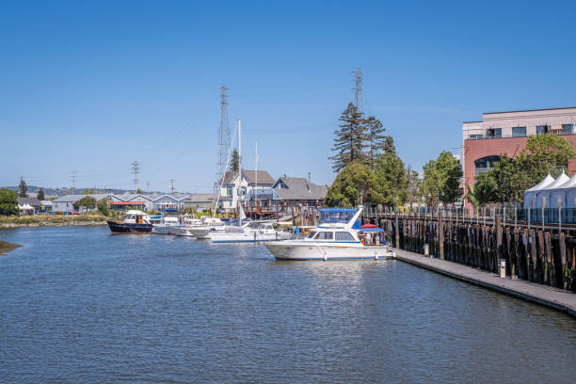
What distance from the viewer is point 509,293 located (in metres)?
26.9

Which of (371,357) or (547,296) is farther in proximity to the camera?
(547,296)

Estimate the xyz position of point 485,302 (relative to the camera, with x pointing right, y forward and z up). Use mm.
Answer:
(9534, 27172, -5347)

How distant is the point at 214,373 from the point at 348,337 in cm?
638

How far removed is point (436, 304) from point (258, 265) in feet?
66.3

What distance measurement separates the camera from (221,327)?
2420cm

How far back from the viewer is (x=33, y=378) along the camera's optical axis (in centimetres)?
1800

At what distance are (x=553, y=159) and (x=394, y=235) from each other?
17.2 meters

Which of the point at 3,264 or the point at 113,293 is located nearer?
the point at 113,293

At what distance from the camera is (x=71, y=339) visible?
74.1 ft

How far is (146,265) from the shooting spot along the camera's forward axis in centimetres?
4722

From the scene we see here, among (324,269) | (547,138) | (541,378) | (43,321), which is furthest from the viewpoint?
(547,138)

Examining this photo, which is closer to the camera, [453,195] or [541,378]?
[541,378]

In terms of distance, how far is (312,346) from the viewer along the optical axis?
21.0 metres

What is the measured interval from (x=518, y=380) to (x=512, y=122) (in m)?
64.1

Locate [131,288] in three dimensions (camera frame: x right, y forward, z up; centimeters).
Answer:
(-973, 3491, -599)

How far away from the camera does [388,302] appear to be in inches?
1147

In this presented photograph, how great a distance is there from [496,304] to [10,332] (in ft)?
71.3

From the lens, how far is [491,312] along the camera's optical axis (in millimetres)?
25281

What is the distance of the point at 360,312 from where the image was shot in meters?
26.8

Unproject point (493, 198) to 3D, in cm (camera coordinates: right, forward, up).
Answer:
(2187, 5975, -65)

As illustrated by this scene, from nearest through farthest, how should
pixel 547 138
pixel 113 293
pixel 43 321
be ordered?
pixel 43 321, pixel 113 293, pixel 547 138

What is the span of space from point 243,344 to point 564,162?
4616 centimetres
